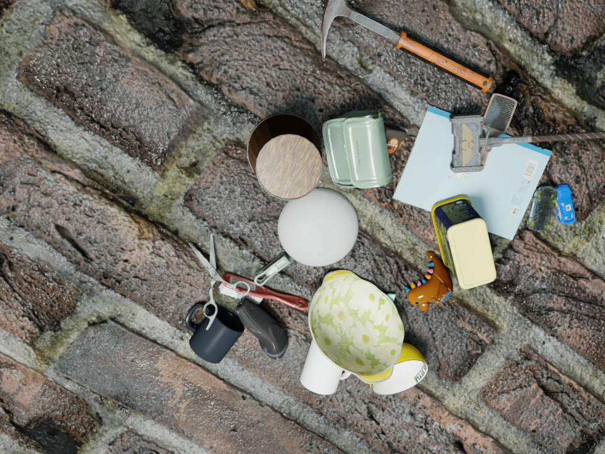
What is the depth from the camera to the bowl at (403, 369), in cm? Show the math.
Edges: (414, 347), (378, 394)
True span across the view ≈ 11.5 cm
Span in the image = sqrt((414 - 378)^2 + (394 - 347)^2) = 59 px
Focal length ≈ 580 px
Distance from the camera = focal length * true span / span in the image = 580 * 11.5 / 59 = 113.1 cm
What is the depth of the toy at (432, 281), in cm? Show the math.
Edges: (440, 259), (412, 305)
True span across the view ≈ 10.2 cm
Span in the image = sqrt((440 - 412)^2 + (305 - 259)^2) = 54 px
Distance from the camera = focal length * true span / span in the image = 580 * 10.2 / 54 = 109.6 cm
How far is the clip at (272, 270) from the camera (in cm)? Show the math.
Edges: (254, 282), (288, 256)
True span across the view ≈ 8.0 cm
Span in the image = sqrt((288 - 254)^2 + (282 - 256)^2) = 43 px
Distance from the camera = focal length * true span / span in the image = 580 * 8.0 / 43 = 107.9 cm
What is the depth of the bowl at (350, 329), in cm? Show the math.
Edges: (353, 272), (353, 373)
True span across the view ≈ 18.4 cm
Span in the image = 373 - 272 = 101 px
Distance from the camera = focal length * true span / span in the image = 580 * 18.4 / 101 = 105.7 cm
